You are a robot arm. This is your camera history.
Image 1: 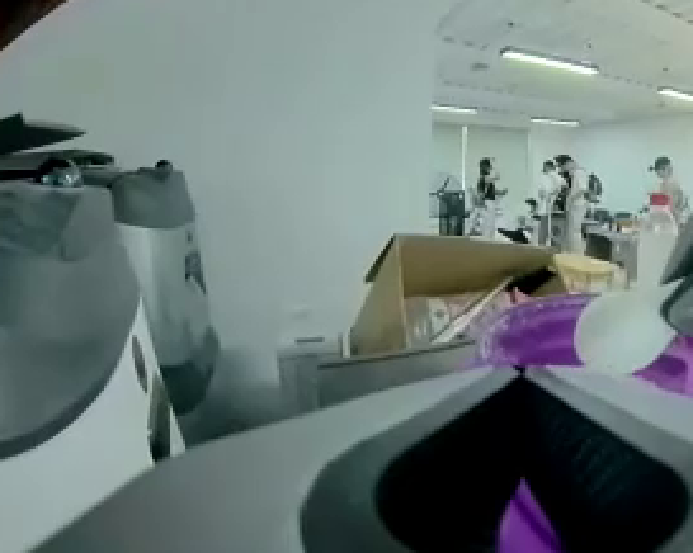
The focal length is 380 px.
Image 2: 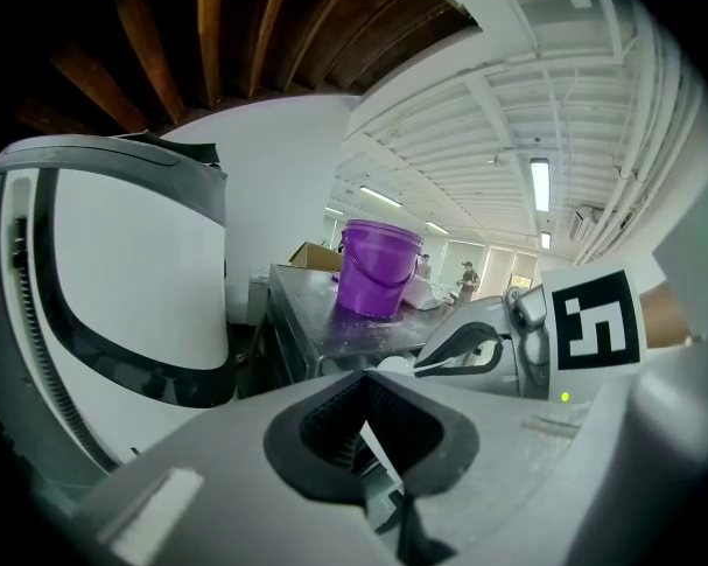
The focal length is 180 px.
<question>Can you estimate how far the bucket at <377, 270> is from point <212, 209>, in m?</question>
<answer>0.30</answer>
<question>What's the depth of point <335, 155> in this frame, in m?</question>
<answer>1.46</answer>
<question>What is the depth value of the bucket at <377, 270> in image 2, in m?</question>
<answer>0.30</answer>
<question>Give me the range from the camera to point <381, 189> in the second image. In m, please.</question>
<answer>3.79</answer>
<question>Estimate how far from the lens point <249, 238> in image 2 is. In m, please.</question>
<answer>1.30</answer>
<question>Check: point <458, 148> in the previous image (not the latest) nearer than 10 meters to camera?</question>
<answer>yes</answer>
